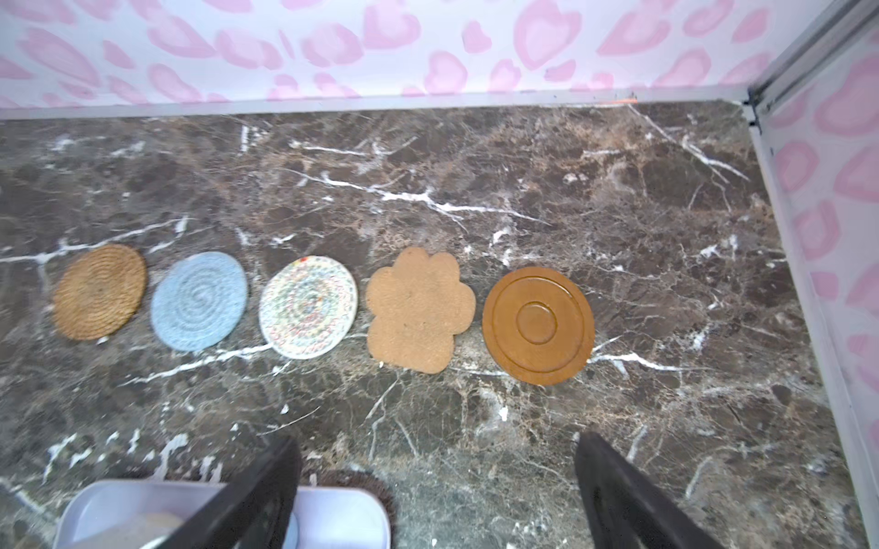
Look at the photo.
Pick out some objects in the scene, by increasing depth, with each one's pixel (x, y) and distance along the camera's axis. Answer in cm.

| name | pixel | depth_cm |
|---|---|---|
| white plastic tray | [327, 518] | 27.8 |
| brown round wooden coaster | [538, 325] | 30.8 |
| brown flower-shaped coaster | [418, 303] | 32.4 |
| multicolored woven coaster | [308, 307] | 33.1 |
| light blue woven coaster | [203, 297] | 34.2 |
| brown woven coaster | [101, 291] | 35.5 |

